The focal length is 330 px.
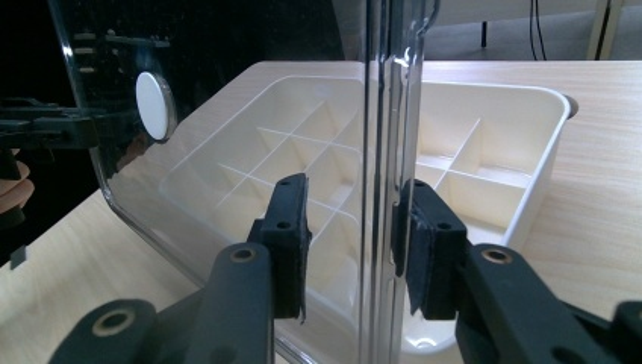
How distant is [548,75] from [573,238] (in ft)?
0.67

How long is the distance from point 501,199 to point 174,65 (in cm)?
22.0

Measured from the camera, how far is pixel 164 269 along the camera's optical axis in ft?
1.13

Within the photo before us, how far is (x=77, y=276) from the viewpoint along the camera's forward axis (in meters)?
0.39

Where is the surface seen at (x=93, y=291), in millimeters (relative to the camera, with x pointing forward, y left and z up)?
(360, 250, -120)

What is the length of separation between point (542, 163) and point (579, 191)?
91 mm

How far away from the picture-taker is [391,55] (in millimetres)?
67

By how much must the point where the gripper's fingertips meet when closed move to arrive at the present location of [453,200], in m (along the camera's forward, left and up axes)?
(0.137, -0.093, -0.005)

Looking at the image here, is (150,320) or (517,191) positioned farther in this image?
(517,191)

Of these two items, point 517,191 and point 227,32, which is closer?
point 227,32

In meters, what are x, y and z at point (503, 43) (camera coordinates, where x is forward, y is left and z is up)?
(1.653, -0.932, 0.707)

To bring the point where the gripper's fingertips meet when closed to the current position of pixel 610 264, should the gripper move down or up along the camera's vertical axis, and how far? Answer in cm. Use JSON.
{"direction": "down", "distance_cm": 4.2}

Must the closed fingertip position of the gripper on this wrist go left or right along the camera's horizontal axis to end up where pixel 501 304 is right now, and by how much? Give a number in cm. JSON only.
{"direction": "right", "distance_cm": 2.2}

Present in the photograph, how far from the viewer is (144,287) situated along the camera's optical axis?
13.23 inches

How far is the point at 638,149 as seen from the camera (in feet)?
0.81

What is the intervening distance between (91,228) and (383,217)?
513 millimetres

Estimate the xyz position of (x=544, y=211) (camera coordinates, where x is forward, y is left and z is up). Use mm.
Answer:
(237, -164, -21)

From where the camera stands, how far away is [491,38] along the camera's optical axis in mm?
1729

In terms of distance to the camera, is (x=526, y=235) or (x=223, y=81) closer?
(x=223, y=81)

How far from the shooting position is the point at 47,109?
27.5 cm

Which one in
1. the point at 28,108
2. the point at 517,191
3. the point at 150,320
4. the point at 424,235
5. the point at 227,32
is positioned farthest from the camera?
the point at 28,108

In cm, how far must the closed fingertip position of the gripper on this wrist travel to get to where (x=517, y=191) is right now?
15.4

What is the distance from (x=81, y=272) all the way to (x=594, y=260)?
19.86 inches

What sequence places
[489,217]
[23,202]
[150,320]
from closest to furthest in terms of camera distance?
[150,320] → [489,217] → [23,202]

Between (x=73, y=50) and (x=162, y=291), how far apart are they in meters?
0.22

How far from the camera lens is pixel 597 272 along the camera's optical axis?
199mm

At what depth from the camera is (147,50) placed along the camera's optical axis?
0.19 meters
